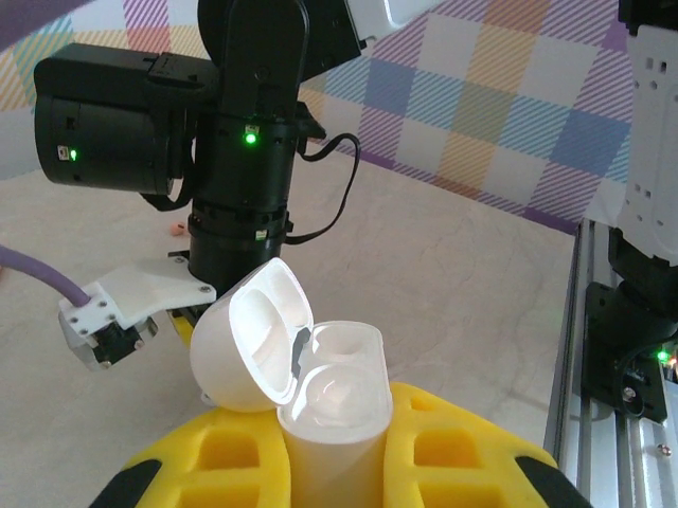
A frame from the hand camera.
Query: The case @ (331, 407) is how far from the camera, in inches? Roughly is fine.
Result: Looks like 3 in.
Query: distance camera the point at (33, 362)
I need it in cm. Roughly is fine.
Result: Approximately 34 cm.
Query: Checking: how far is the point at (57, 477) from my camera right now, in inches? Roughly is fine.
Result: 11 in.
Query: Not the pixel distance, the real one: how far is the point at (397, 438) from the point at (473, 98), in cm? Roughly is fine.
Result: My estimate is 75 cm.
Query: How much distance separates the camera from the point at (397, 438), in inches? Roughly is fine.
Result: It's 3 in away.
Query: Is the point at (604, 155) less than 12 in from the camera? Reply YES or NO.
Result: NO.
